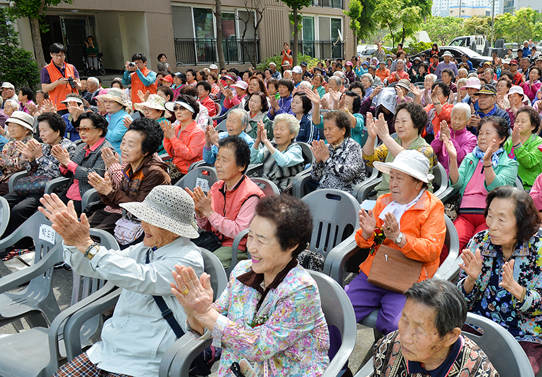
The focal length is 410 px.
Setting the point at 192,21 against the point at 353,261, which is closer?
the point at 353,261

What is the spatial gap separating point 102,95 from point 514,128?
4822mm

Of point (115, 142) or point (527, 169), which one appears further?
point (115, 142)

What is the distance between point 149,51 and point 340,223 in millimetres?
15287

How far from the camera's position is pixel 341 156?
3.80m

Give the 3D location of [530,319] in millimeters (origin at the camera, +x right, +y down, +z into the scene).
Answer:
(1311, 663, 2082)

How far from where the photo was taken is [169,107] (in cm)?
539

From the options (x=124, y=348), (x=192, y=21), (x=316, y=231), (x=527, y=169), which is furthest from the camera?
(x=192, y=21)

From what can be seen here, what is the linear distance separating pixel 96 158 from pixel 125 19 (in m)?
14.9

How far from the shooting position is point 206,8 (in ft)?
60.6

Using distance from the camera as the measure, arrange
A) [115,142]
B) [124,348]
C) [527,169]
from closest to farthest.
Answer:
[124,348] → [527,169] → [115,142]

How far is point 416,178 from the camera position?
263 centimetres

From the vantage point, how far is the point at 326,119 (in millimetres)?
3902

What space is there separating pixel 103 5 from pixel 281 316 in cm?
1579

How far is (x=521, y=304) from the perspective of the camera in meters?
2.04

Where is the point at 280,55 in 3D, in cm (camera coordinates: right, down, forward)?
(51, -698, 2156)

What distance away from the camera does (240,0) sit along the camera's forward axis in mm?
19469

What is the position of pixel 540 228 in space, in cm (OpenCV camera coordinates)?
(149, 22, 228)

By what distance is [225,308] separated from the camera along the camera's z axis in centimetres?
194

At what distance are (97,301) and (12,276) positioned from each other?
78 cm

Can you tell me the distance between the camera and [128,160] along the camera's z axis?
351cm

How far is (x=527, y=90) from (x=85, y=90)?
1016 centimetres

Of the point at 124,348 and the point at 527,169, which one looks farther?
the point at 527,169
